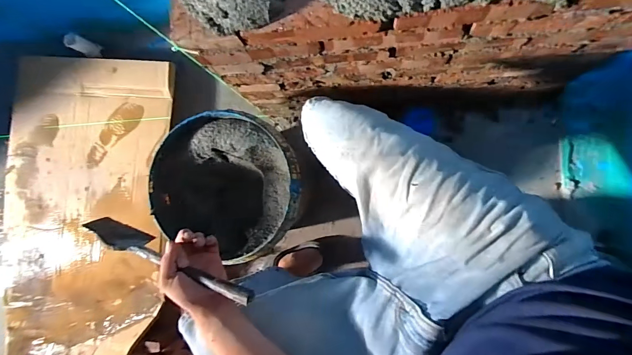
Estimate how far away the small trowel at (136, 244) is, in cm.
55.0
